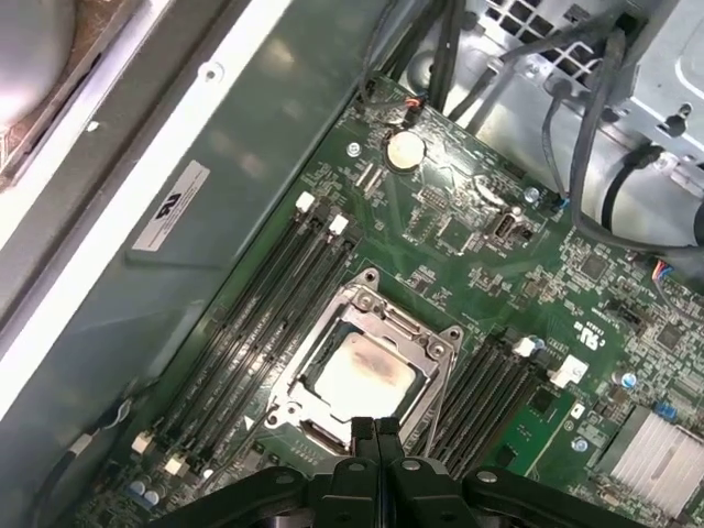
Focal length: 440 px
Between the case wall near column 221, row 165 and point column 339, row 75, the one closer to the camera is the case wall near column 221, row 165.
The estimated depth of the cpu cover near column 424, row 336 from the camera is 24 cm.
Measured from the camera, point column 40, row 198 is 8 cm away.
